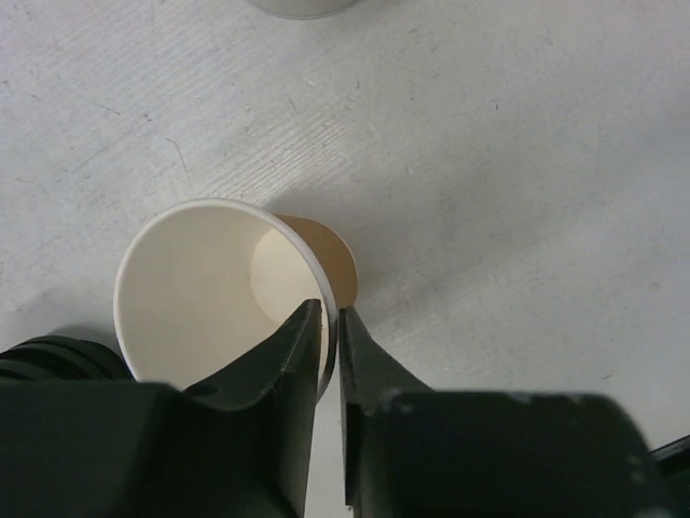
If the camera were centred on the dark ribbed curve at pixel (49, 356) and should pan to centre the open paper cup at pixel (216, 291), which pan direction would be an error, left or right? left
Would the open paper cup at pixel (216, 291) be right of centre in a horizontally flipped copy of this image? yes
